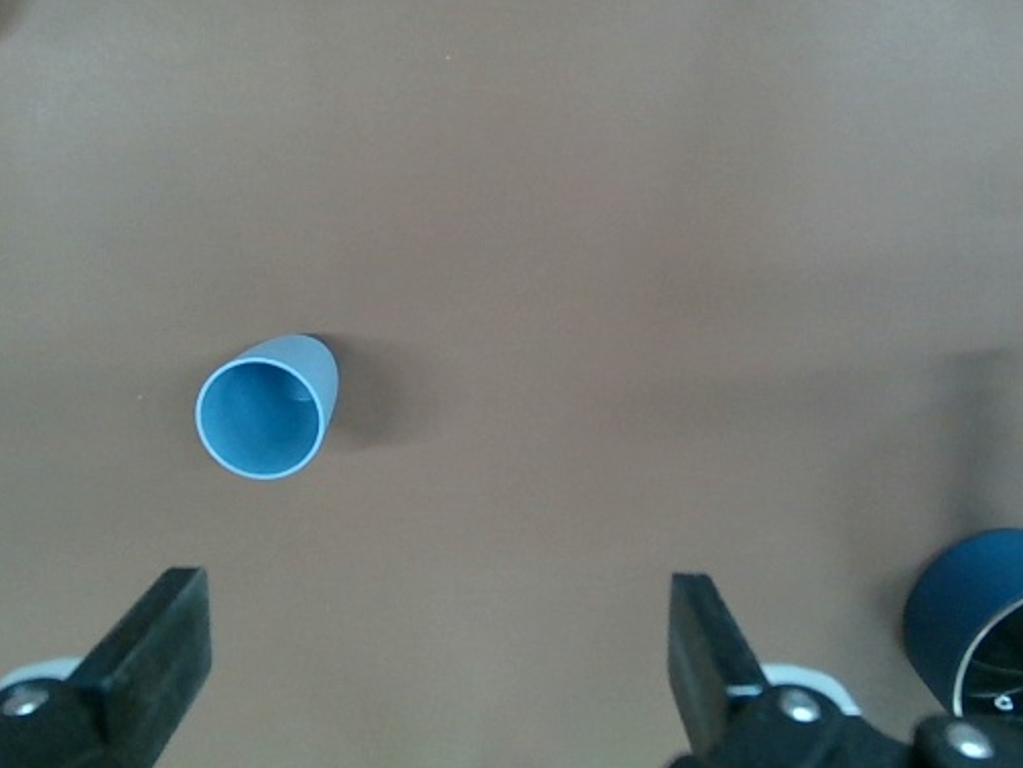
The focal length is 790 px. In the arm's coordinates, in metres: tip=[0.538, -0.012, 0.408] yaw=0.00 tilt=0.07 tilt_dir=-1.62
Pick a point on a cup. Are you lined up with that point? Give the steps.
Cup: pixel (264, 405)
Where the gripper would land: (479, 284)
Error right in the picture ≈ -0.150 m
Error up in the picture ≈ -0.078 m
Picture right, in the arm's axes = (cos(yaw), sin(yaw)) = (cos(0.00), sin(0.00)) = (1.000, 0.000)
Picture up, in the arm's axes = (-sin(yaw), cos(yaw)) = (0.000, 1.000)
Move = error right × picture right + error up × picture up = -0.150 × (1.000, 0.000) + (-0.078) × (0.000, 1.000) = (-0.150, -0.078) m
Target = tip + move = (0.538, -0.012) + (-0.150, -0.078) = (0.388, -0.090) m
Length of the move = √((-0.150)² + (-0.078)²) = 0.169 m
Lined up (within 0.02 m)? 0.169 ≥ 0.02, so no
